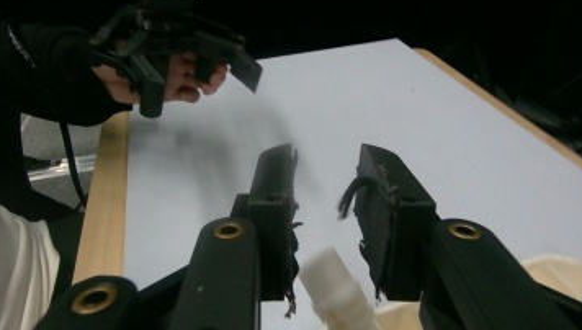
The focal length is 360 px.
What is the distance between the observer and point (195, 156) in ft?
1.461

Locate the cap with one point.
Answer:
(335, 286)

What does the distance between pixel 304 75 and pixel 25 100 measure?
1.279 ft

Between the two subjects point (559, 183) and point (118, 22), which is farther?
point (559, 183)

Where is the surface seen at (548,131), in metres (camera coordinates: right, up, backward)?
(1.084, 0.141, -1.485)

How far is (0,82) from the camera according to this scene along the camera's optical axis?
390 mm

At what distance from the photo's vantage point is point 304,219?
36.2 cm

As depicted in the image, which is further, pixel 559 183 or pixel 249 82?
pixel 559 183

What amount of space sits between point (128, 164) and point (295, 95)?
258 mm

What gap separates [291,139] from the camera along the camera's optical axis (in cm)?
46.5

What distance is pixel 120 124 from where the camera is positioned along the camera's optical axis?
0.516 meters

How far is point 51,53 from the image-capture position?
0.370 metres

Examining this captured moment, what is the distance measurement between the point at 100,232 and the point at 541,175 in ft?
1.602

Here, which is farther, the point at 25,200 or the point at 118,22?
the point at 25,200

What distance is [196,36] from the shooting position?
332 millimetres

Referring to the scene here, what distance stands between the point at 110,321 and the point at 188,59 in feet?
1.165

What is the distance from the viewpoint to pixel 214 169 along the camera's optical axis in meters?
0.425

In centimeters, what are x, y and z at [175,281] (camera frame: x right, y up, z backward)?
(-2.2, -2.3, -6.9)
